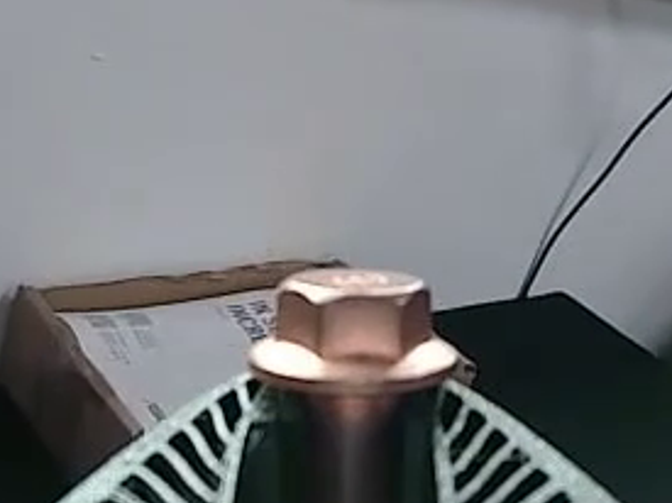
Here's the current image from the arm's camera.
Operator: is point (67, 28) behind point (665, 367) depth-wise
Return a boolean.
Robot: false
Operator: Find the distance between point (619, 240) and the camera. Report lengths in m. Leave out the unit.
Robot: 0.860
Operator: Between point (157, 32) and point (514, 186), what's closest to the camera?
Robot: point (157, 32)
